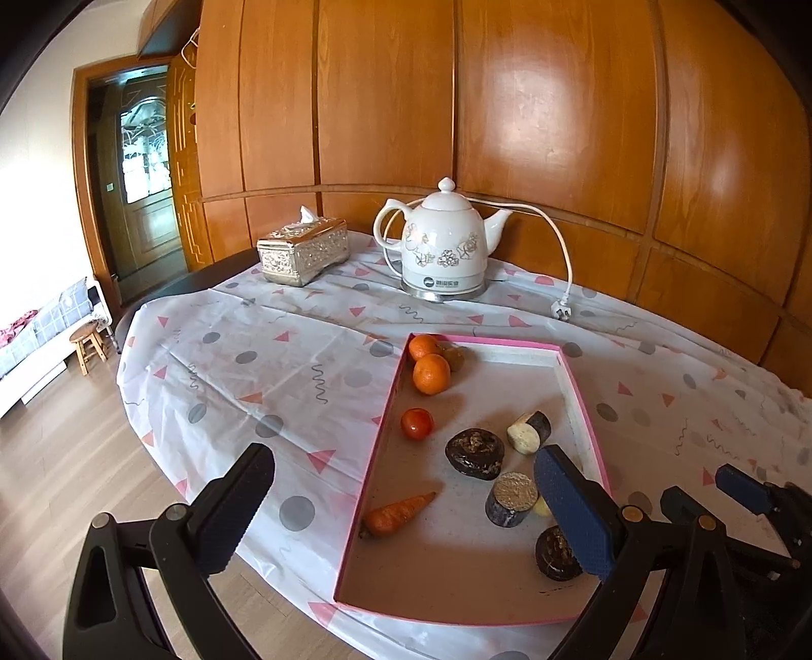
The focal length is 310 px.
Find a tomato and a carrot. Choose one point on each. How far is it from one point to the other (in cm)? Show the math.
Tomato: at (417, 424), depth ≈ 25.7 cm
Carrot: at (396, 513), depth ≈ 19.2 cm
Offset in the image plane ≈ 5.2 cm
Depth offset = 25.7 − 19.2 = 6.5 cm
Straight-line distance = √(offset in the image plane² + depth offset²) = √(5.2² + 6.5²) = 8.3 cm
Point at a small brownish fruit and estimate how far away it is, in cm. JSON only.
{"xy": [454, 357], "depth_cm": 33.7}
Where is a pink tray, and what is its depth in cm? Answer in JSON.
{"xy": [378, 447], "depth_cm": 23.6}
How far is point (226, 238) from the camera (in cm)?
103.7
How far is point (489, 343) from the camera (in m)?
0.35
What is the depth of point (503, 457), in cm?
24.9
